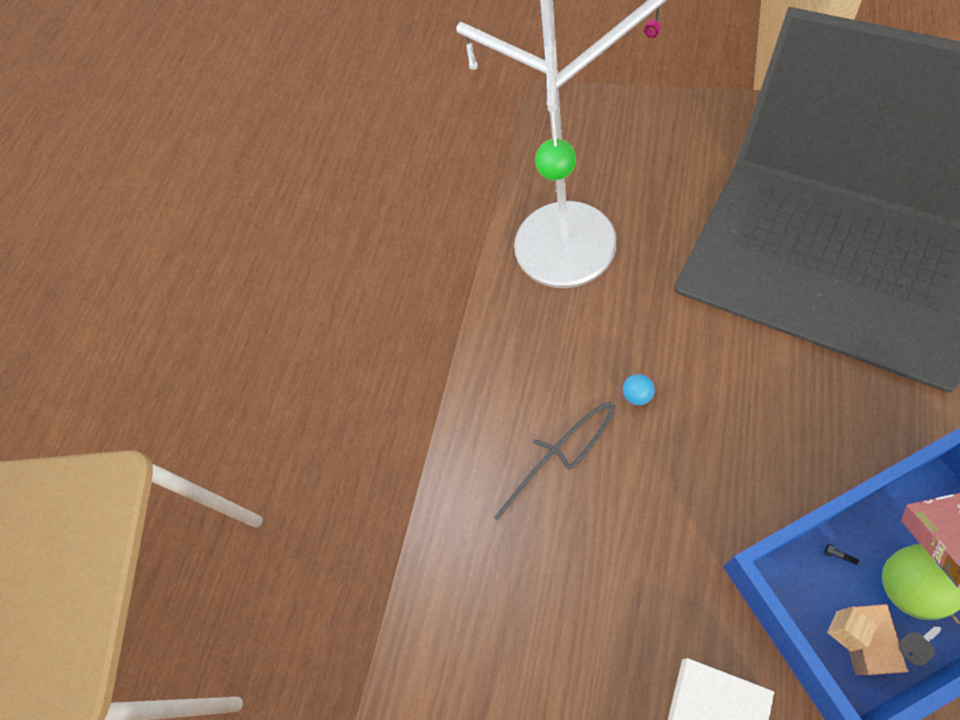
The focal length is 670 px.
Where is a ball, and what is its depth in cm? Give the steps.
Position in the image: (555, 159)
Edge pixels: (541, 174), (570, 145)
Size in the image = √((570 - 541)² + (174 - 145)²) = 41 px
Physical size ≈ 4.1 cm
Distance from the camera = focal length · physical size / size in the image = 670 · 4.1 / 41 = 67.0 cm
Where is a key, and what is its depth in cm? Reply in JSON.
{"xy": [918, 646], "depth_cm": 66.9}
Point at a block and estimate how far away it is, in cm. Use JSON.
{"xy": [852, 629], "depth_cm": 65.9}
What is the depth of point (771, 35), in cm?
163.5
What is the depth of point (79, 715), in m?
0.985
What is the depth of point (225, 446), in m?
1.657
